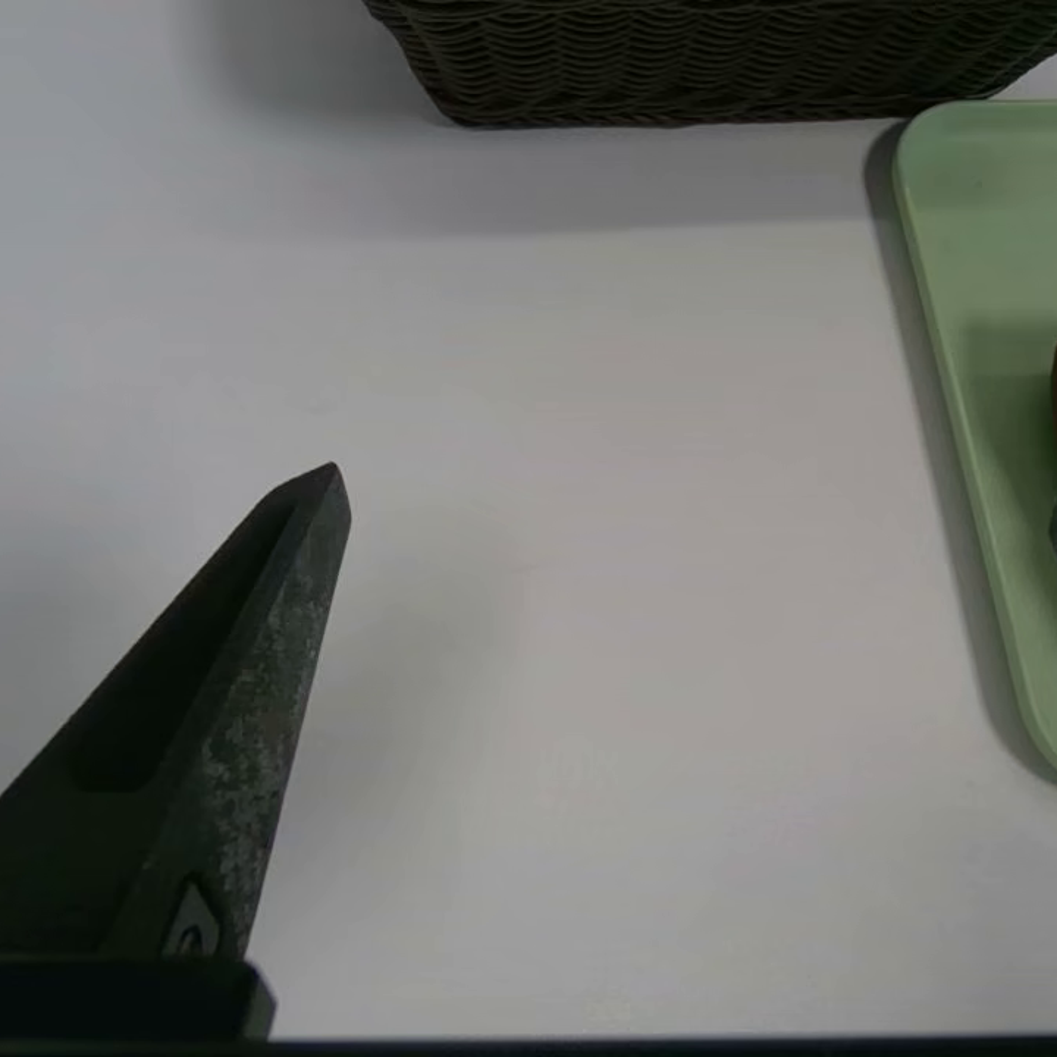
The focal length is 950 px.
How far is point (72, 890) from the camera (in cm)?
6.6
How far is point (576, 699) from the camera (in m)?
0.291
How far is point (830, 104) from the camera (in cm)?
36.6
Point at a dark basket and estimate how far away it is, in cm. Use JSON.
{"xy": [521, 60], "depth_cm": 31.5}
